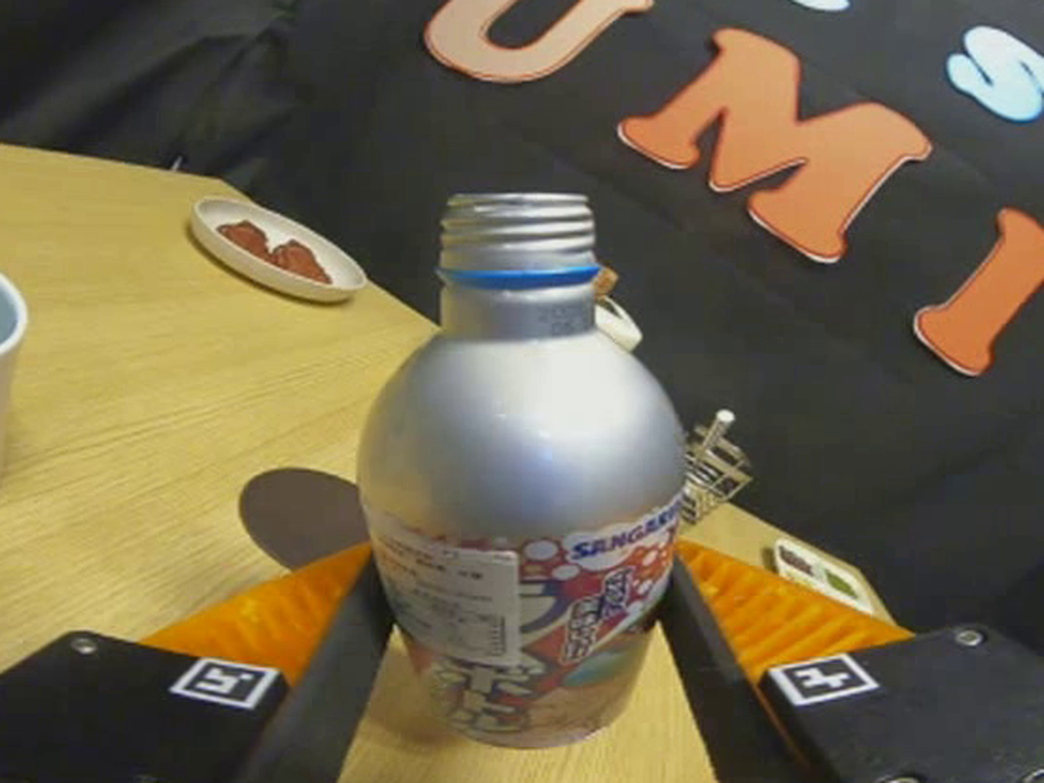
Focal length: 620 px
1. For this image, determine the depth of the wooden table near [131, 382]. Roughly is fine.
0.31 meters
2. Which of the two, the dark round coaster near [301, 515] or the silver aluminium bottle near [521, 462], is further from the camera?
the dark round coaster
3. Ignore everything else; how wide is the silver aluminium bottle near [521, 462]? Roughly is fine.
0.06 meters
